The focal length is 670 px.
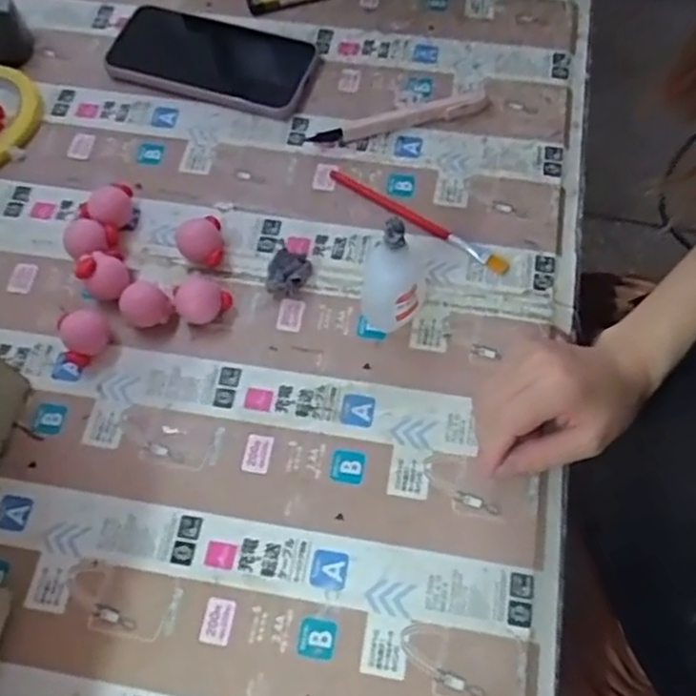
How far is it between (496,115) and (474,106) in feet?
0.063

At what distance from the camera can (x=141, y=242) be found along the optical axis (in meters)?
0.479

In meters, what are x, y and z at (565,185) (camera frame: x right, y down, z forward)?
(0.159, -0.119, 0.493)

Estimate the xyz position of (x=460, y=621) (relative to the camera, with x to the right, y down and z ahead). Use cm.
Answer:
(6.1, 14.8, 36.5)

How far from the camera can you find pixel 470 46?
55.3 centimetres

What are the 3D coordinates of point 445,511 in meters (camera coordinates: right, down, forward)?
(0.057, 0.095, 0.390)

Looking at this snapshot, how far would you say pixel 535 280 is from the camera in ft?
1.490

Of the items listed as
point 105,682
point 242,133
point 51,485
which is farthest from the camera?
point 242,133

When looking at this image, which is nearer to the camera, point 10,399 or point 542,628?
point 542,628

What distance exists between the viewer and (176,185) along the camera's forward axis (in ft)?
1.636

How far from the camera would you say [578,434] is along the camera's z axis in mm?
365

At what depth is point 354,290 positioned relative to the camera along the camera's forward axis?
0.454m

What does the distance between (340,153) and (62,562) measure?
33.4 centimetres

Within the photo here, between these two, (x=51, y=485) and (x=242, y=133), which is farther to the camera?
(x=242, y=133)

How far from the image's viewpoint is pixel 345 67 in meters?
0.542

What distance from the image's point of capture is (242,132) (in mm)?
514

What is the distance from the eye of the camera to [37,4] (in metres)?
0.581

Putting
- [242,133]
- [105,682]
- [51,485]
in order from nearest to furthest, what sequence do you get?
1. [105,682]
2. [51,485]
3. [242,133]

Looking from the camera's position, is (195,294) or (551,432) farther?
(195,294)

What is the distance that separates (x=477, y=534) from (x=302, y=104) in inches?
13.61

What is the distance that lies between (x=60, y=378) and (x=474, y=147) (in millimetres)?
335

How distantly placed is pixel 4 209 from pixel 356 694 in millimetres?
407

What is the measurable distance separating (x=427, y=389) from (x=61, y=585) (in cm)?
24.2
